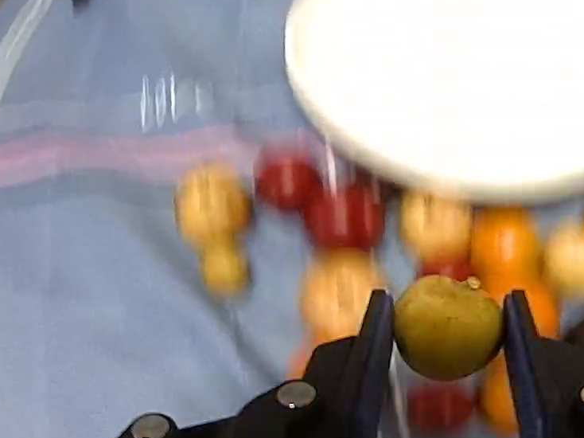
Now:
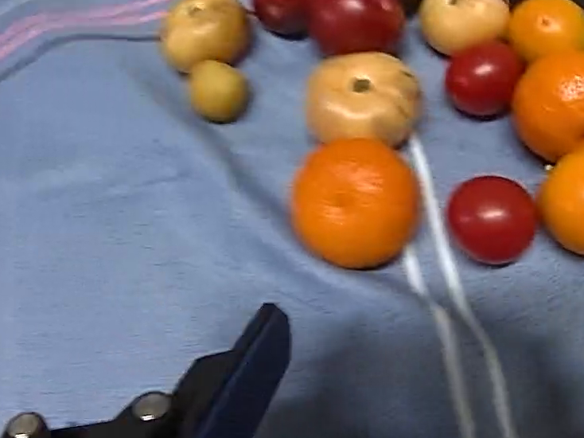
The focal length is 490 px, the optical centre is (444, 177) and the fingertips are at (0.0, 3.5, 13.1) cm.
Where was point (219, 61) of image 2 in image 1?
[224, 242]
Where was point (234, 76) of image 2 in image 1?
[238, 262]
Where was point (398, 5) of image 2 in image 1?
[379, 216]
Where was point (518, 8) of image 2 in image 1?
[480, 233]
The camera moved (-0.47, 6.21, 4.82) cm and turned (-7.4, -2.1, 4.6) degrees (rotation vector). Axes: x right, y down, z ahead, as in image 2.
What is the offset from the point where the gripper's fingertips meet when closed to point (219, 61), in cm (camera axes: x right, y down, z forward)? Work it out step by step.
Same point in image 1: (224, 242)
Lens distortion: too large to triangulate
Depth by eye ~ 20.1 cm
Right of the camera ~ -10.2 cm
Down from the camera ~ -5.2 cm
From the fingertips = (right, down, depth) - fingertips = (-10.2, -5.2, 20.1) - (0.0, 3.5, 13.1) = (-10.2, -8.7, 7.0) cm
Would closing now pinch that exact spot? no
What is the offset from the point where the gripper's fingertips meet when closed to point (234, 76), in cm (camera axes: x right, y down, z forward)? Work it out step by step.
Same point in image 1: (238, 262)
Lens distortion: too large to triangulate
Depth by eye ~ 19.4 cm
Right of the camera ~ -9.1 cm
Down from the camera ~ -4.4 cm
From the fingertips = (right, down, depth) - fingertips = (-9.1, -4.4, 19.4) - (0.0, 3.5, 13.1) = (-9.1, -7.9, 6.3) cm
Would closing now pinch that exact spot? no
